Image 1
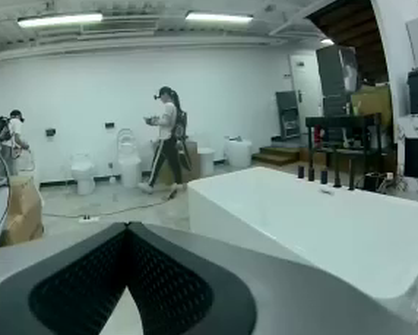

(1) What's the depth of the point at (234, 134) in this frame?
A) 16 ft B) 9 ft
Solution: A
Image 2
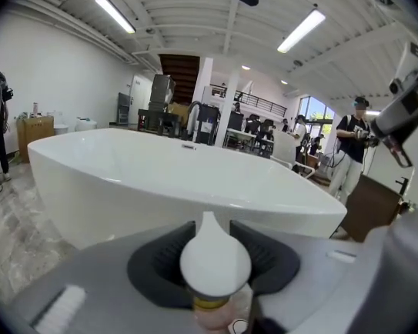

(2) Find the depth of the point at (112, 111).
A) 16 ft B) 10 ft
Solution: B
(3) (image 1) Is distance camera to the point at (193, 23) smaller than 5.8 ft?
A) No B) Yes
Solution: A
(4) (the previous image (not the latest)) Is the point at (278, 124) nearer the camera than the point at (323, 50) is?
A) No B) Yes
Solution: A
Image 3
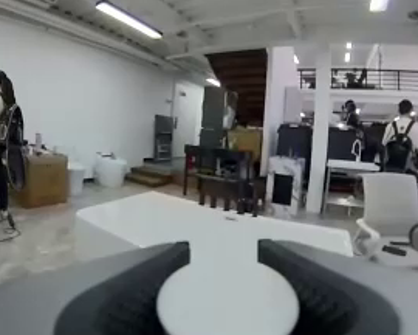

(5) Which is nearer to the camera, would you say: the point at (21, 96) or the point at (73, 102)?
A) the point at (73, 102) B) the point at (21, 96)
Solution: B
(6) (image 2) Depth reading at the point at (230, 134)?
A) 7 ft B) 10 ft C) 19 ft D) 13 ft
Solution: B
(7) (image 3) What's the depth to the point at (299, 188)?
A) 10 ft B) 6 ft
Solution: A
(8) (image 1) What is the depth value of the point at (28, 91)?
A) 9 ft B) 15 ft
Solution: A
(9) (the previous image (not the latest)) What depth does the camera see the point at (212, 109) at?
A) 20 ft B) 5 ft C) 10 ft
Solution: C
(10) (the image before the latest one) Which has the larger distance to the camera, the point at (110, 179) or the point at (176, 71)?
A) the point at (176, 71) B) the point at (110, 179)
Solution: A
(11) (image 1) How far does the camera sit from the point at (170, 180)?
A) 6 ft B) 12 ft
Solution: B
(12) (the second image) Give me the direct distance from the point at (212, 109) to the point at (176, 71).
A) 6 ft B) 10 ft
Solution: A
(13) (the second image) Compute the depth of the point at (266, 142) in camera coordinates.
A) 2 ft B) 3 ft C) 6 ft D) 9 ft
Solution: D
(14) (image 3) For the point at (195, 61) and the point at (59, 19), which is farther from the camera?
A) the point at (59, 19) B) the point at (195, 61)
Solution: B
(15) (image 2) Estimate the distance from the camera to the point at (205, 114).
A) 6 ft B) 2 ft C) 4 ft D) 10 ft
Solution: D
